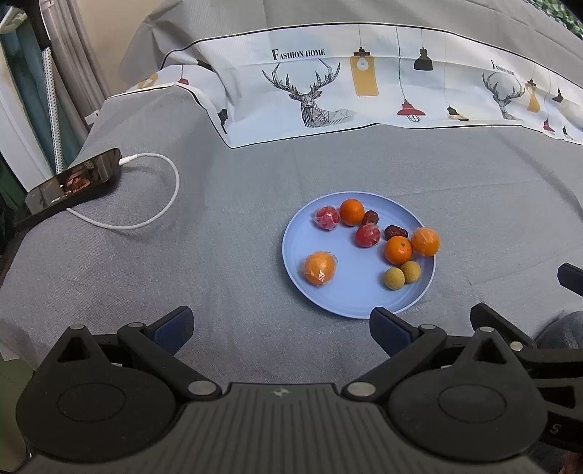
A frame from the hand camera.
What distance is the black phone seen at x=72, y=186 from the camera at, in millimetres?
roughly 228 mm
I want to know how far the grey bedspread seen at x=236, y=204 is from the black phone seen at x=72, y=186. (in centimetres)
roughly 24.7 cm
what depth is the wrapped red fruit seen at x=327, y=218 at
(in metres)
roughly 0.356 m
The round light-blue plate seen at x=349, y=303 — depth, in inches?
roughly 11.8 in
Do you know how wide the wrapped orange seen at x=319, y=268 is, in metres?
roughly 0.039 m
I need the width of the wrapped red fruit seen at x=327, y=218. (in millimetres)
roughly 34 mm
